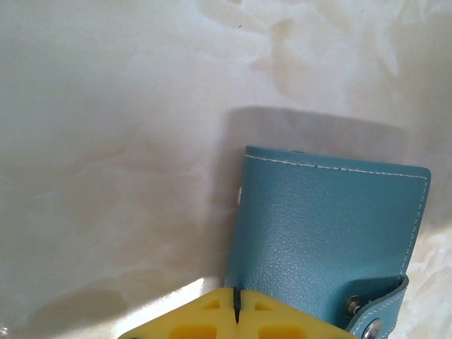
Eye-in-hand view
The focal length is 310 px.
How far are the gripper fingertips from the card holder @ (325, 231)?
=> 36 mm
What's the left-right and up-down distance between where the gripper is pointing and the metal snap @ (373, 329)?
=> Right by 48 mm, then down by 20 mm
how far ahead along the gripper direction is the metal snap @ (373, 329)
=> 8 mm
